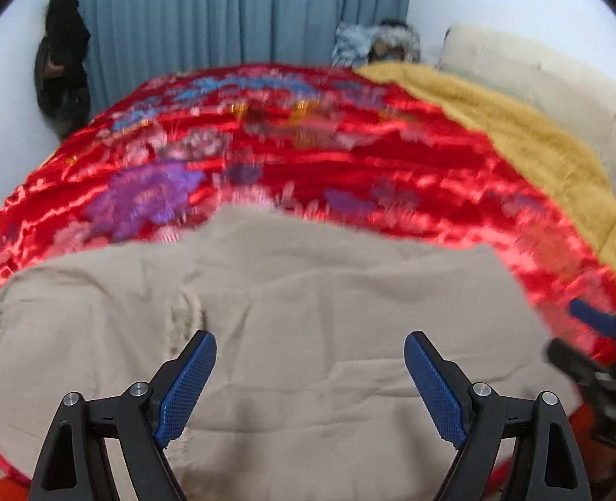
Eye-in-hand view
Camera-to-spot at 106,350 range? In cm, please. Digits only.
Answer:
14.6
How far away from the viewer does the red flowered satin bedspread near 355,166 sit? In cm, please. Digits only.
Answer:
38.5
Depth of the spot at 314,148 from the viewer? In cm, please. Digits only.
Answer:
41.7
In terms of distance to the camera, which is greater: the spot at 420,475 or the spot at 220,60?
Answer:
spot at 220,60
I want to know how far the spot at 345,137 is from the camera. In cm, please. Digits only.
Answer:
47.3
